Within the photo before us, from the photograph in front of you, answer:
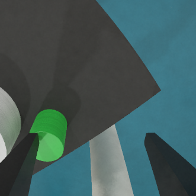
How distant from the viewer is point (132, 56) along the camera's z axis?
0.536 ft

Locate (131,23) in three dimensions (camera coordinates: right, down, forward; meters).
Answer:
(0.171, -0.363, 0.810)

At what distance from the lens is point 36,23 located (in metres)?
0.143

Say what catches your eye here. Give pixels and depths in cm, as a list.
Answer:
- cylinder (49, 134): 14.3 cm

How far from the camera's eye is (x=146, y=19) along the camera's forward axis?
0.806 m

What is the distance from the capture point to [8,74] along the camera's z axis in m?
0.160

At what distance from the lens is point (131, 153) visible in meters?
1.138

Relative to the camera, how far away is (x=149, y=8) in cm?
78.4

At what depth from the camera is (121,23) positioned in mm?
808

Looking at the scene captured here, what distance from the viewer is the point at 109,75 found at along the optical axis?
16.9 cm
